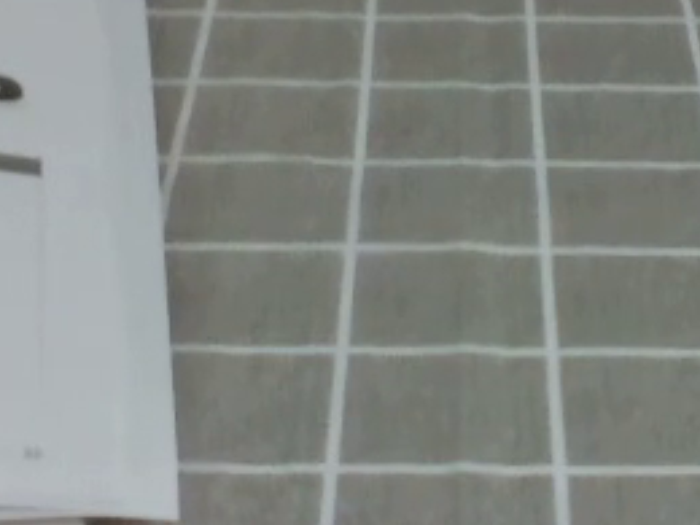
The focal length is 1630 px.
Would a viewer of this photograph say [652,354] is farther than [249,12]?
No

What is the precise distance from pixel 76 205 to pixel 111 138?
3.5 cm

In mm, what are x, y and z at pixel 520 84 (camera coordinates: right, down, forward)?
(49, -51, 471)

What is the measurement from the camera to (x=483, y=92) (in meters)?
0.468

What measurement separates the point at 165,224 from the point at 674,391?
5.46 inches

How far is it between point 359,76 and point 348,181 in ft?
0.174

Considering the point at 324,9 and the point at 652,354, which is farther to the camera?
the point at 324,9

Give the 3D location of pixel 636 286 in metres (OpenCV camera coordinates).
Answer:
(0.070, 0.006, 0.397)

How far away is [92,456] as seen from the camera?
33.3 centimetres

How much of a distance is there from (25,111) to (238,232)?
62 millimetres

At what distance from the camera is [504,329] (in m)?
0.385

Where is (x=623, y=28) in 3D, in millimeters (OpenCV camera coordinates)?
(83, -71, 495)

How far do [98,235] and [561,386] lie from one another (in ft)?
0.375

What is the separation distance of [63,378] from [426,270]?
0.098 meters

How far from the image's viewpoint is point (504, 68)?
478 mm

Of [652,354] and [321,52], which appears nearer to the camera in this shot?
[652,354]

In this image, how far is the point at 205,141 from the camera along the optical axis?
45.0cm

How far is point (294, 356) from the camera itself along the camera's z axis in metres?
0.378

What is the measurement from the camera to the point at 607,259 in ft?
1.331

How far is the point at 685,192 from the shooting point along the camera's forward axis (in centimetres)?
42.8

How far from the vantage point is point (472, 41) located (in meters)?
0.490
